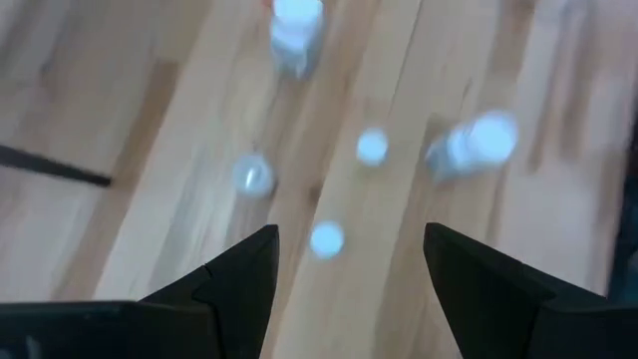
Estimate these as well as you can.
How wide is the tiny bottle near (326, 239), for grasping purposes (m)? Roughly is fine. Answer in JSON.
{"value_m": 0.03}

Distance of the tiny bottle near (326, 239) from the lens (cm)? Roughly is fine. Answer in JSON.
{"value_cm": 26}

